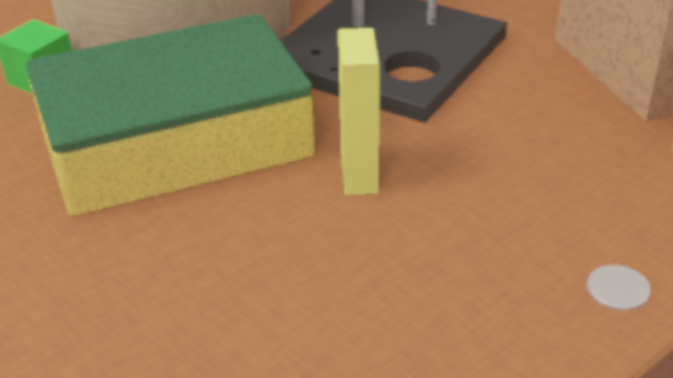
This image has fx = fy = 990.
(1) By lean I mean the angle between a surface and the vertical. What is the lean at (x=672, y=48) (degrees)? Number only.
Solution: 0
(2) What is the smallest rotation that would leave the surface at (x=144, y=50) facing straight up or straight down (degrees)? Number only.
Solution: 0
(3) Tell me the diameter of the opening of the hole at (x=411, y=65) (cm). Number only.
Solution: 2.9
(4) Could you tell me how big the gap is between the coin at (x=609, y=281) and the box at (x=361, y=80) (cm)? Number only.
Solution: 10.0
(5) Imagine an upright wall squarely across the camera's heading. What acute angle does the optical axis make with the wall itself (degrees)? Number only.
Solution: 52
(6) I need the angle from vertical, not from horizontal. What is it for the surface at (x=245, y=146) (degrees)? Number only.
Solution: 0
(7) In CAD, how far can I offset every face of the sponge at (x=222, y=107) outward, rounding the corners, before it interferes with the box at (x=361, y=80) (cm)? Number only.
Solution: 1.3
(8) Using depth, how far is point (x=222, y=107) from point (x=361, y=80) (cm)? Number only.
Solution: 6.4
